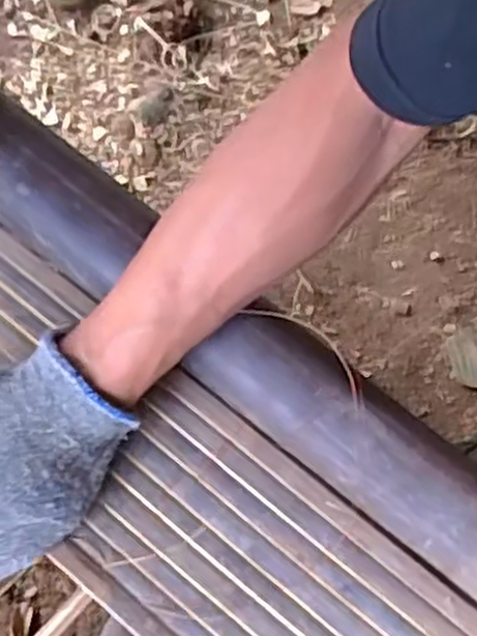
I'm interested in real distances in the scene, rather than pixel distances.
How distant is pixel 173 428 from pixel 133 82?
51.7cm

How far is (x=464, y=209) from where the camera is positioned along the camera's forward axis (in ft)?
2.732

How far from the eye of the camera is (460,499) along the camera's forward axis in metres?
0.437

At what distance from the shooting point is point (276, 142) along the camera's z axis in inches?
15.85

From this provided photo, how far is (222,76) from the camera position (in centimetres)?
89.1

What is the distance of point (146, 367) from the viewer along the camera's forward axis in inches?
17.04

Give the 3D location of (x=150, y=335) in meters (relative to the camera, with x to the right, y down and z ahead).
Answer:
(-0.046, 0.010, 0.427)

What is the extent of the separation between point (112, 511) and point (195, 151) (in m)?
0.490

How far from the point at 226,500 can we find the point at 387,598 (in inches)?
4.20

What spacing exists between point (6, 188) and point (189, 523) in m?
0.237

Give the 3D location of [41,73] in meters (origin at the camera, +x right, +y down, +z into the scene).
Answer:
(-0.210, -0.261, 0.894)

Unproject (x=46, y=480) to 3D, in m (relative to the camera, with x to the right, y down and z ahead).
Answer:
(-0.102, 0.087, 0.427)

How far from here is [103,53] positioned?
0.894 m

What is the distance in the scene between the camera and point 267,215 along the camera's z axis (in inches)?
16.07

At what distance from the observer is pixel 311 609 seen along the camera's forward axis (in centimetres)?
43.9

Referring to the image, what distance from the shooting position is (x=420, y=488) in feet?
1.453

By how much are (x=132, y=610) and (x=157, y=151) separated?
537mm
